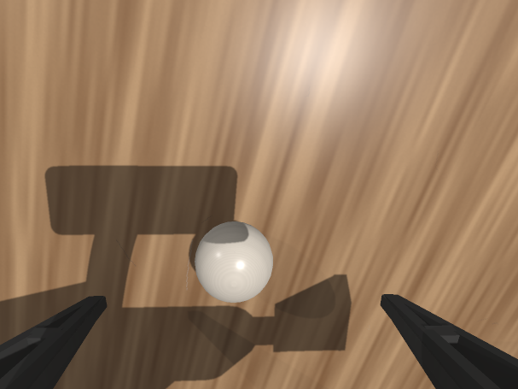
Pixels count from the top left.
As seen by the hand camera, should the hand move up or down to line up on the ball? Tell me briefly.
The gripper should go up.
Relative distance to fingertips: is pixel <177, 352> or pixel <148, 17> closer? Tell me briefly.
Closest is pixel <177, 352>.
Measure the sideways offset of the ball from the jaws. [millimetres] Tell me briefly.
Approximately 3 millimeters left.
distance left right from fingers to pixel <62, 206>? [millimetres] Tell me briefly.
Approximately 68 millimeters left.
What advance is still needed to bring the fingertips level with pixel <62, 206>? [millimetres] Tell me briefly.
19 millimeters.
